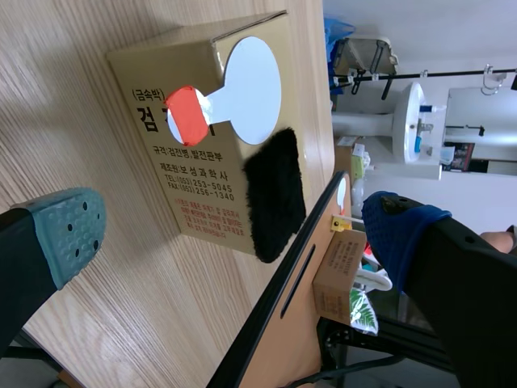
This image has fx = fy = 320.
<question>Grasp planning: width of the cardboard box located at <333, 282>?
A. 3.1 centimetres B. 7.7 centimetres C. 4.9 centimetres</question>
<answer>B. 7.7 centimetres</answer>
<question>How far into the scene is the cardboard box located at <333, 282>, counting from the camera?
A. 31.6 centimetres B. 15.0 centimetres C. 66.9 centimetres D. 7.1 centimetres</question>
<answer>C. 66.9 centimetres</answer>
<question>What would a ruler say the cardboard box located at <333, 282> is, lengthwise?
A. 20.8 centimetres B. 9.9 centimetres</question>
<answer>A. 20.8 centimetres</answer>
